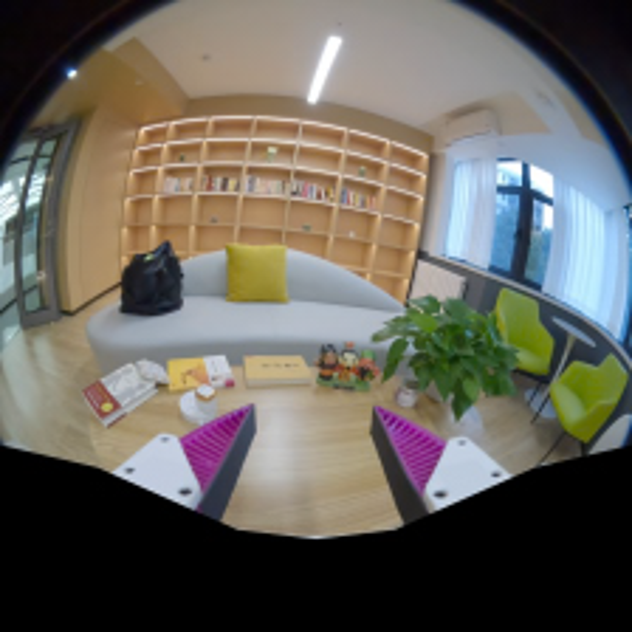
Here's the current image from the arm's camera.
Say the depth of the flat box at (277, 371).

around 0.74 m

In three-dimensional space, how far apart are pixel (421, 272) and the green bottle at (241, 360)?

no green bottle in this image

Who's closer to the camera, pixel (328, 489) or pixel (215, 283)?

pixel (328, 489)

